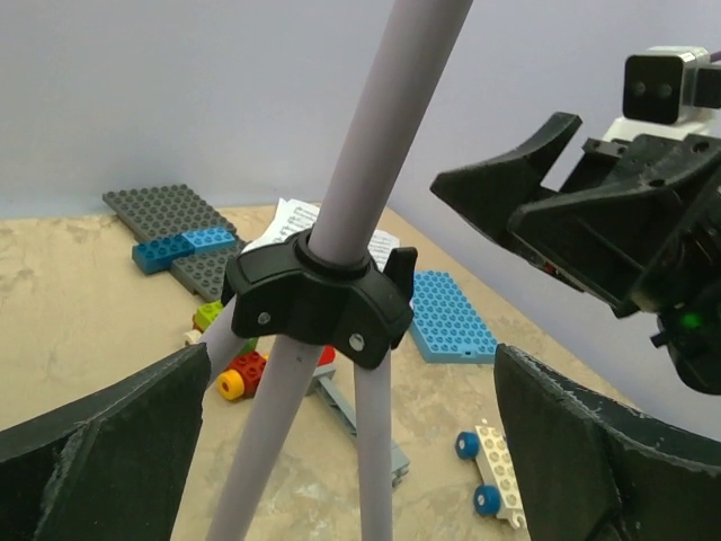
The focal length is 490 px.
Seen from the camera, the black tripod hub at (320, 299) lies at a depth of 15.6 centimeters.
Measured in 3D, the distance from the spot at (572, 29) to the black tripod hub at (320, 299) is 76.8 centimeters.
From the lens, the spot at (80, 106) is about 58.8 centimeters away.
The estimated depth of the spot at (373, 408) from the camera is 16.8 centimeters.
The actual distance between the spot at (273, 402) and the spot at (80, 106) is close to 56.1 centimeters.
The distance from the camera to the spot at (507, 247) exceeds that to the spot at (273, 402) by 14.2 centimeters.
The spot at (572, 29) lies at roughly 73.1 centimeters from the camera.
